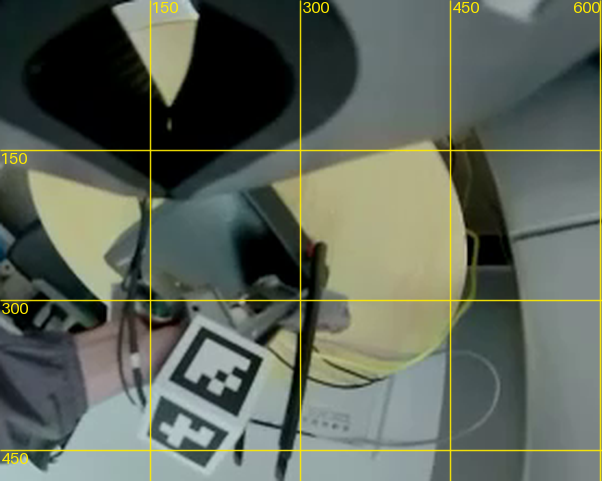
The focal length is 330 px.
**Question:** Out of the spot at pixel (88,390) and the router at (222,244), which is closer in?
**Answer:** The spot at pixel (88,390).

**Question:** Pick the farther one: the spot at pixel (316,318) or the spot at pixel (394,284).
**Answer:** The spot at pixel (394,284).

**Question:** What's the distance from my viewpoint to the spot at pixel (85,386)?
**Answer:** Approx. 175 mm.

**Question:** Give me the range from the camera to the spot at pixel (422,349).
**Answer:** Approx. 421 mm.

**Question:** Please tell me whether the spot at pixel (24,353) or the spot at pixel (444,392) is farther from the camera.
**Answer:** The spot at pixel (444,392).

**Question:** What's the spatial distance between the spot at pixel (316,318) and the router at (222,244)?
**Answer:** Approx. 120 mm.

